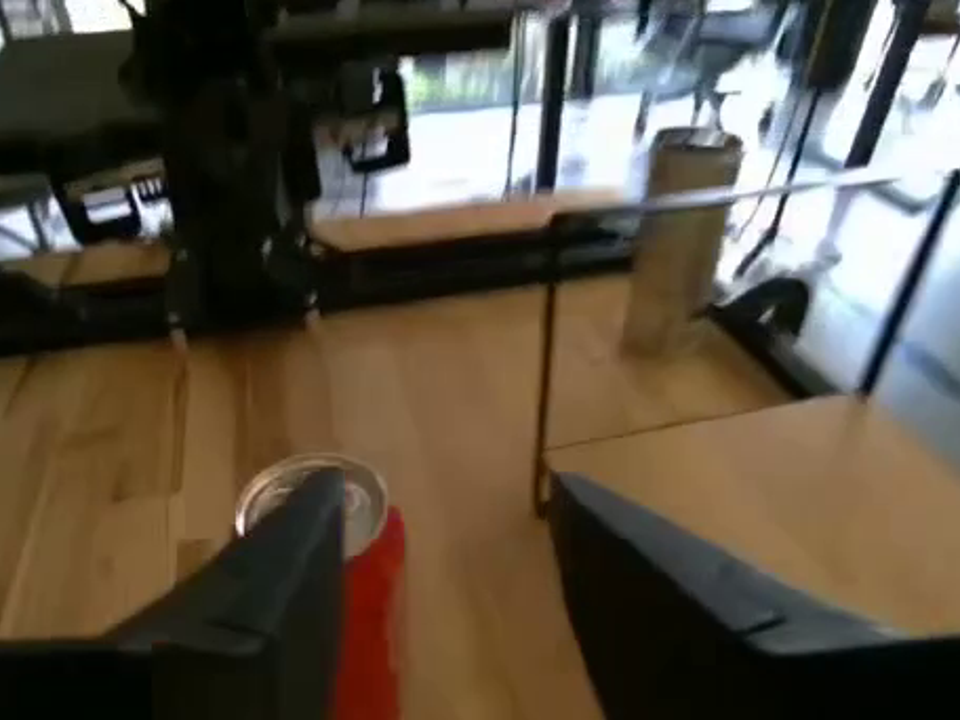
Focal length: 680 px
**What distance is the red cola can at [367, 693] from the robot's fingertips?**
That's about 172 millimeters.

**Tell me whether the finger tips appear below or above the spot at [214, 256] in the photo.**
In the photo, the finger tips are below the spot at [214, 256].

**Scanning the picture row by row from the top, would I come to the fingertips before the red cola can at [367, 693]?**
Yes.

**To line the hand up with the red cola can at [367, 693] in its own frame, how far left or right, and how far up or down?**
Move the gripper 23 millimeters to the left and 140 millimeters down.

